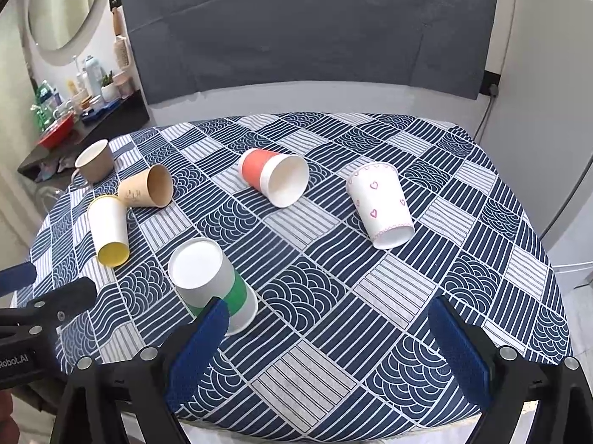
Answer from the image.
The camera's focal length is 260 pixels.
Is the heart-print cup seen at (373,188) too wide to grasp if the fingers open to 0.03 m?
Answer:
Yes.
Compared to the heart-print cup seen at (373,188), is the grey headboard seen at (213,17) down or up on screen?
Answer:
up
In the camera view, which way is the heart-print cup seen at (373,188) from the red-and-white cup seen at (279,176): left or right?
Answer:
right
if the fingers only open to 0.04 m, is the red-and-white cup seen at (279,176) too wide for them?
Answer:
Yes.
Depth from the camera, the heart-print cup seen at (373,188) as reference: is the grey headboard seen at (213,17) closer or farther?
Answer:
farther
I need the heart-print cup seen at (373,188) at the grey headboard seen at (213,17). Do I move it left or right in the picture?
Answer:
left
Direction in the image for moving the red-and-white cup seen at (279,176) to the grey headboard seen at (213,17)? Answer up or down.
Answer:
up
